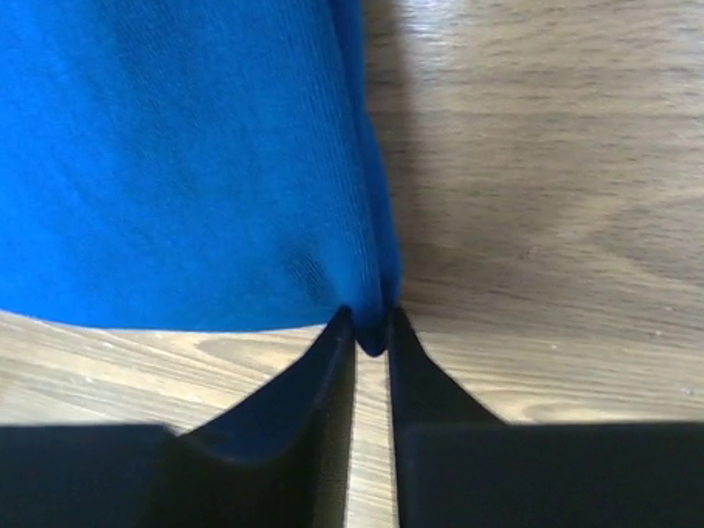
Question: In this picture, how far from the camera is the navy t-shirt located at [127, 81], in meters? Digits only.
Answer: 0.107

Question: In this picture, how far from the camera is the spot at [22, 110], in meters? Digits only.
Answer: 0.121

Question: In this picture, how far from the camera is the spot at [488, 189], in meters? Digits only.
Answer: 0.109

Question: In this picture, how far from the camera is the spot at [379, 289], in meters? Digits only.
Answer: 0.127

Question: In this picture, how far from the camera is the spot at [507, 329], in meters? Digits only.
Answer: 0.138

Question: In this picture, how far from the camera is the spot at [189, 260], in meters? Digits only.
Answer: 0.139

